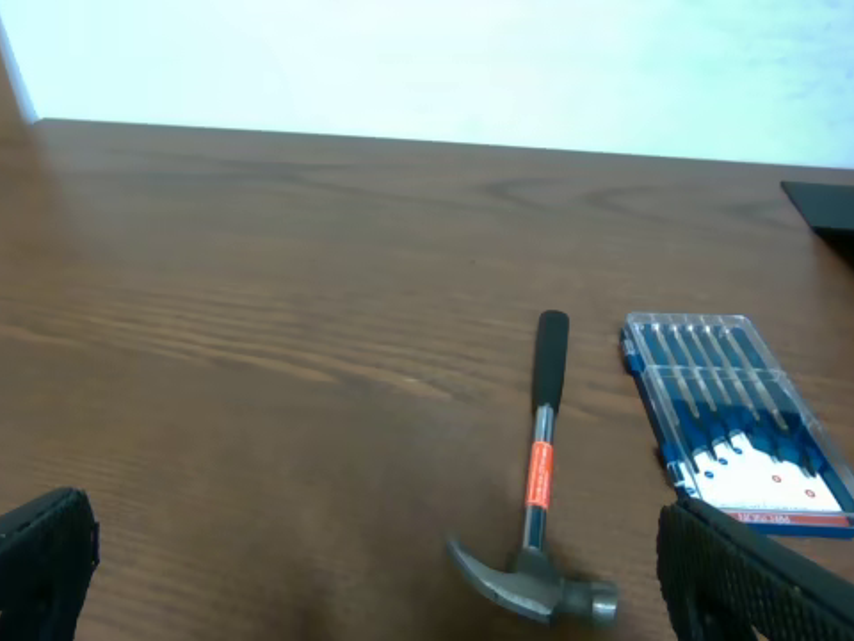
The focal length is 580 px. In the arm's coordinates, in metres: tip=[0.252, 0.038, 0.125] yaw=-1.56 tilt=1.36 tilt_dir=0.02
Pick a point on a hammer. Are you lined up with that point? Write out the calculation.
Hammer: pixel (531, 590)
Spot straight below the gripper: below the image
Error right in the image ≈ 0.055 m
Error up in the image ≈ 0.051 m
Image right, in the arm's axes = (cos(yaw), sin(yaw)) = (cos(-1.56), sin(-1.56)) = (0.011, -1.000)
Image up, in the arm's axes = (-sin(yaw), cos(yaw)) = (1.000, 0.011)
Move = error right · image right + error up · image up = 0.055 · (0.011, -1.000) + 0.051 · (1.000, 0.011) = (0.052, -0.054) m
Target = tip + move = (0.252, 0.038) + (0.052, -0.054) = (0.304, -0.016) m
Length of the move = √(0.052² + (-0.054)²) = 0.075 m
Lined up (within 0.02 m)? 0.075 ≥ 0.02, so no
